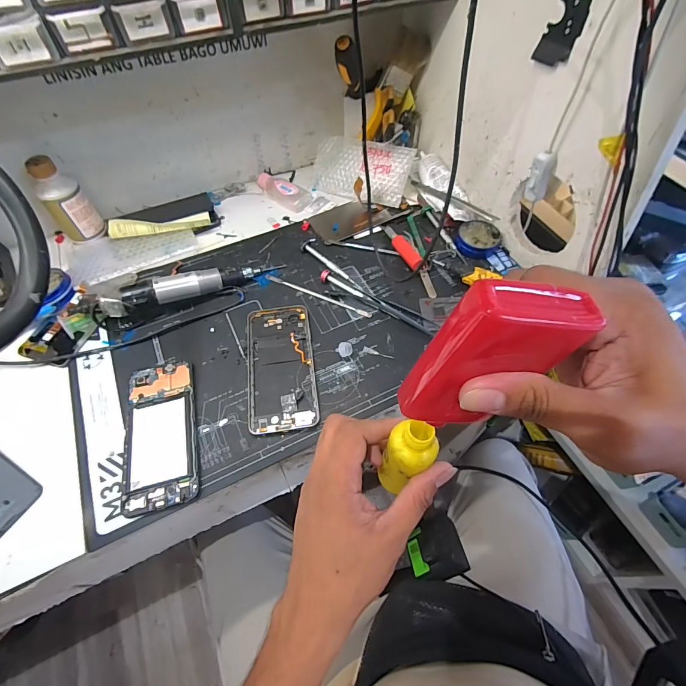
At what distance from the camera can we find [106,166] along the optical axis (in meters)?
0.535

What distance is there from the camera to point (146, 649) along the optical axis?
0.891m

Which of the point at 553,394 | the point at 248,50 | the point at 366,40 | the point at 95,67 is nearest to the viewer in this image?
the point at 553,394

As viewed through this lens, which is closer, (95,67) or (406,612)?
(406,612)

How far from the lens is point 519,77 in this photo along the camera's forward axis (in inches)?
16.32

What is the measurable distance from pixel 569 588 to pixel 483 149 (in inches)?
22.91

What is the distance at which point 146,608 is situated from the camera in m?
0.934

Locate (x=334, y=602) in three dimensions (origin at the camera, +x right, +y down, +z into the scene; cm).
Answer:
(-0.6, 16.7, 23.7)

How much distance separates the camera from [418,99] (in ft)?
1.902

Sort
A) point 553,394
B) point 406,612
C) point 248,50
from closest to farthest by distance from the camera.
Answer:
point 553,394, point 406,612, point 248,50

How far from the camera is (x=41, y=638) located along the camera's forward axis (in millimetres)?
892

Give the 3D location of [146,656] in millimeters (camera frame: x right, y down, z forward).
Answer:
(-473, 754, 883)

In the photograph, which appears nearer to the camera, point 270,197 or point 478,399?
point 478,399

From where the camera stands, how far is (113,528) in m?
0.348

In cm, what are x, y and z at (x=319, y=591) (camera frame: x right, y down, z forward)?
(-1.5, 16.2, 23.9)

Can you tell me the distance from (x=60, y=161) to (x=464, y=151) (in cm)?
56.0

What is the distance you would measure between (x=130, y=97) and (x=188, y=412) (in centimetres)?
42.2

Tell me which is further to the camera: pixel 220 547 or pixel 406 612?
pixel 220 547

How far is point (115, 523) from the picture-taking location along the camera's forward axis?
350mm

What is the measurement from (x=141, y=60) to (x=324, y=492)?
0.551 metres

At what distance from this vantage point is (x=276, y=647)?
24.9 cm

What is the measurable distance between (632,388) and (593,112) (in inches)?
13.38

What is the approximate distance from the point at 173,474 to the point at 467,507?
442 mm
